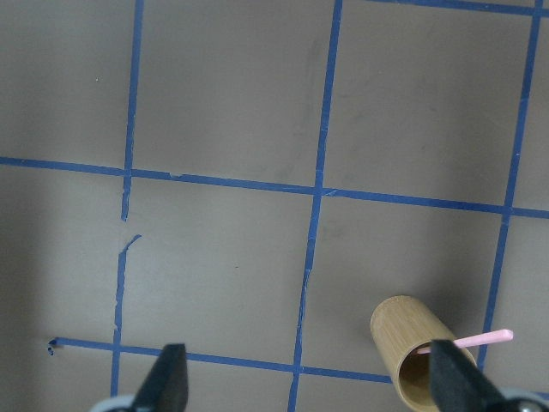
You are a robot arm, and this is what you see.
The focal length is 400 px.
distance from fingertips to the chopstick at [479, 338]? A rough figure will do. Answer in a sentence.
That's about 235 millimetres.

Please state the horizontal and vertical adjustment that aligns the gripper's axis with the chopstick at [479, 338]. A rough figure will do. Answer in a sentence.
It's 155 millimetres right and 70 millimetres down.

